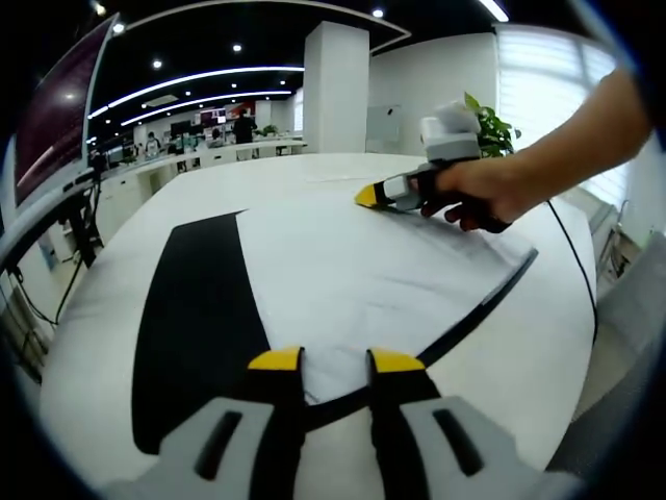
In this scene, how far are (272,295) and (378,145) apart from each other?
12.686 ft

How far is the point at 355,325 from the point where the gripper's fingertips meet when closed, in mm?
27

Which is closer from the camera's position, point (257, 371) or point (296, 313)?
point (257, 371)

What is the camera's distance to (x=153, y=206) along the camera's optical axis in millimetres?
386

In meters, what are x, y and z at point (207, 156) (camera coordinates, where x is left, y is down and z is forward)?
(1.290, -0.939, 1.807)

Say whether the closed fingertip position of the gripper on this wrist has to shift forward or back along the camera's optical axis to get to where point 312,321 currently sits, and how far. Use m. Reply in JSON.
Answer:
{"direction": "forward", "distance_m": 0.027}

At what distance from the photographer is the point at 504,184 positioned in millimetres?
165

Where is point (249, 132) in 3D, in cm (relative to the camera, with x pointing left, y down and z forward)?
(172.7, -235.1, 373.2)

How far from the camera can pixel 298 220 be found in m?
0.28

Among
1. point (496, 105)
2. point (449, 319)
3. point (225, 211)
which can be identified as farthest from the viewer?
point (496, 105)

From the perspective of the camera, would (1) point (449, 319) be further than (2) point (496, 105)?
No

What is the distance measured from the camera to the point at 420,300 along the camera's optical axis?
154 mm

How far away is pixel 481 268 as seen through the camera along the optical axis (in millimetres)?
184

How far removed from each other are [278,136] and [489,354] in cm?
567.1

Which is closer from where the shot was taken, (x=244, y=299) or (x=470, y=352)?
(x=470, y=352)

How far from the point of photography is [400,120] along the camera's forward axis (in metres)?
2.80

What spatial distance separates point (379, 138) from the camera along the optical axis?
323.5 cm

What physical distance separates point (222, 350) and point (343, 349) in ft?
0.26

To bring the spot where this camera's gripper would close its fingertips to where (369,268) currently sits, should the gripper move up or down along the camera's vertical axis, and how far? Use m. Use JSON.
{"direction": "up", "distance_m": 0.042}

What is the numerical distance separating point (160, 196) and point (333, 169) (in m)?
0.53

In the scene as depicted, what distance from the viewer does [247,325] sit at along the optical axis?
5.44 inches

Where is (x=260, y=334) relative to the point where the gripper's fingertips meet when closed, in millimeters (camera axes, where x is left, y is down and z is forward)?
(53, -2, 16)

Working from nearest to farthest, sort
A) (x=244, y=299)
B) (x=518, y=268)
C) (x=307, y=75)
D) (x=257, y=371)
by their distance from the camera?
(x=257, y=371), (x=244, y=299), (x=518, y=268), (x=307, y=75)

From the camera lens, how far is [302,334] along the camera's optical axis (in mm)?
133

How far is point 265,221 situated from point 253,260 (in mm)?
94

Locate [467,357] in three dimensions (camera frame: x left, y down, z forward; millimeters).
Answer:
(-89, 73, 114)

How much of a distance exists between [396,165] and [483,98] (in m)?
2.22
